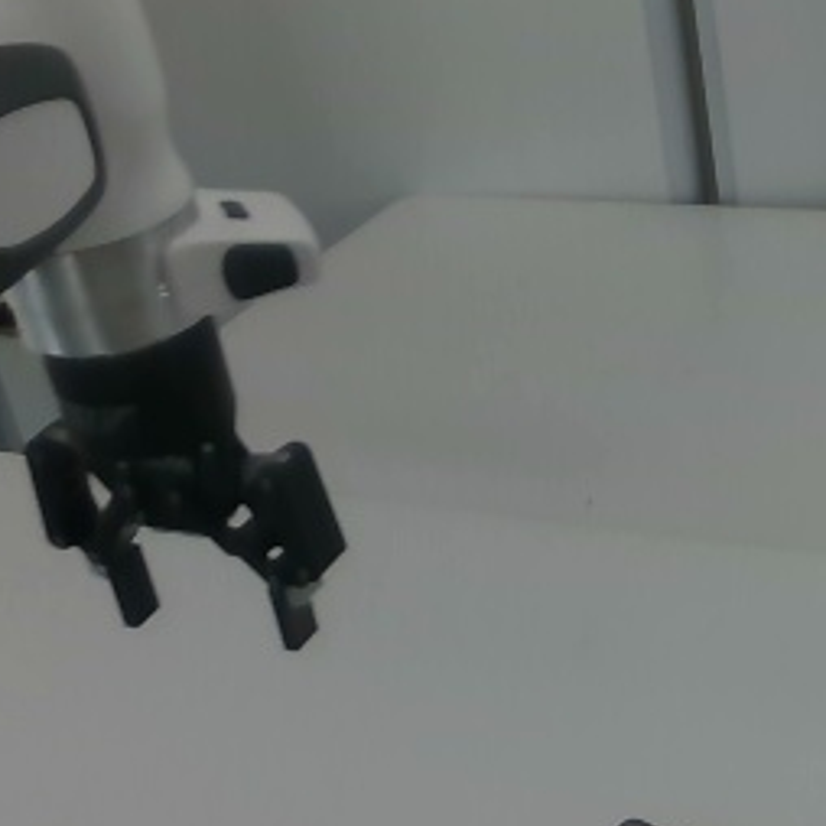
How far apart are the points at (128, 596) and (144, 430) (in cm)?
13.2
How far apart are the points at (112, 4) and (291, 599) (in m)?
0.276
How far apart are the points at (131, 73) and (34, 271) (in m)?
0.090
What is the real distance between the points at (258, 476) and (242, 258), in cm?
9.6
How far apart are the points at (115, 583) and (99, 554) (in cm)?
1.8
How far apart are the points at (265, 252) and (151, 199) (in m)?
0.054
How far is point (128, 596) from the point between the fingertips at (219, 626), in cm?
4.7
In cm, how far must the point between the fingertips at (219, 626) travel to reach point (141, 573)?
4.8
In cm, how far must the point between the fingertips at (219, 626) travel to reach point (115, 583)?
5.3
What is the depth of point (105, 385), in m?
0.842
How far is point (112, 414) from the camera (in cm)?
85.0
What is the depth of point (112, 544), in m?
0.936
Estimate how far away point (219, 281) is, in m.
0.838
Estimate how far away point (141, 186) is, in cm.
80.5
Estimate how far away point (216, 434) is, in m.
0.876
